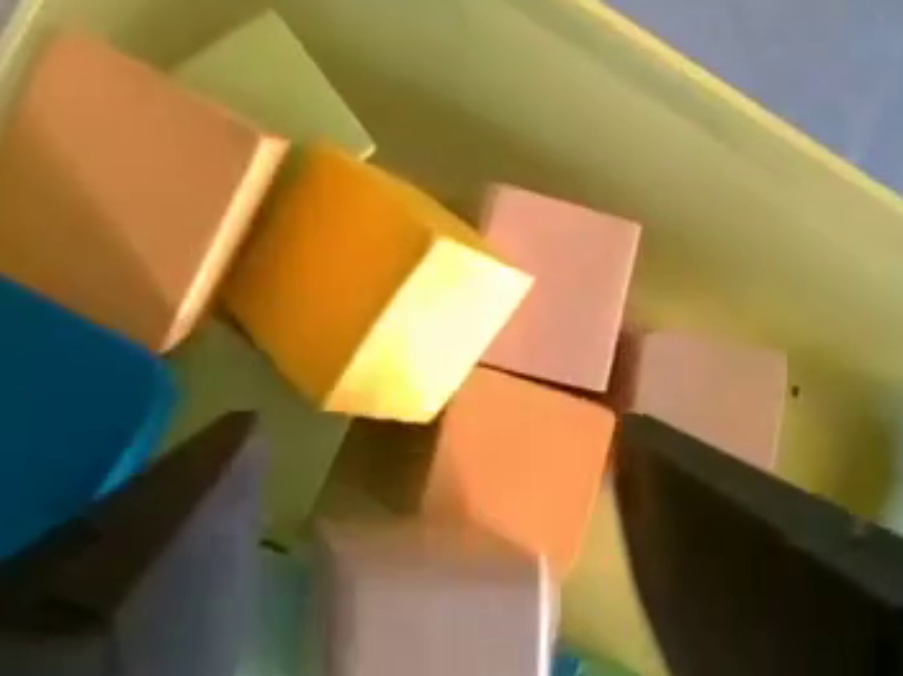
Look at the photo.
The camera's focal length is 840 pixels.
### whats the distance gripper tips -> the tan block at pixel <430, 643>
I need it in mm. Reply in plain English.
27 millimetres away.

